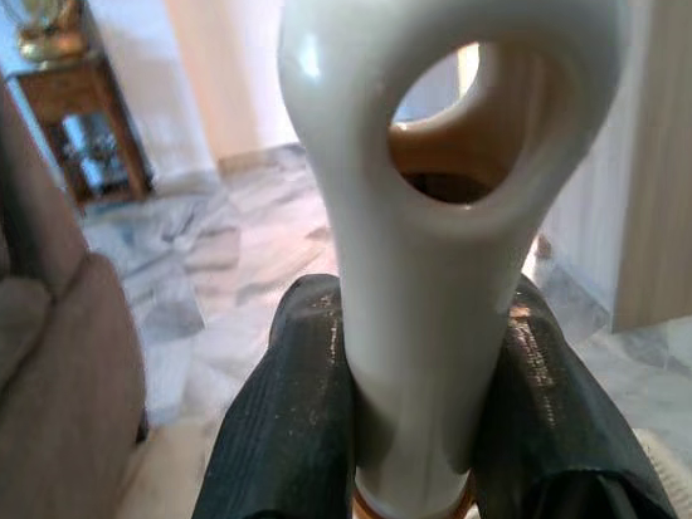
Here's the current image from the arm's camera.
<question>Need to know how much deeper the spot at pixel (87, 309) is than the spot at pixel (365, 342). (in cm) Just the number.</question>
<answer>84.2</answer>
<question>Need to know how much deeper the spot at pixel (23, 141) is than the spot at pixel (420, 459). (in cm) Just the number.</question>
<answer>80.5</answer>
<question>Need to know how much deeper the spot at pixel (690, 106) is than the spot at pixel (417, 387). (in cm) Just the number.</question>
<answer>84.7</answer>
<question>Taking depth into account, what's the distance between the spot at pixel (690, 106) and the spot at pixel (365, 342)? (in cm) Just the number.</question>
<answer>109.5</answer>
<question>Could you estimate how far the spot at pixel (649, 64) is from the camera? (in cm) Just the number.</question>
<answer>86.8</answer>
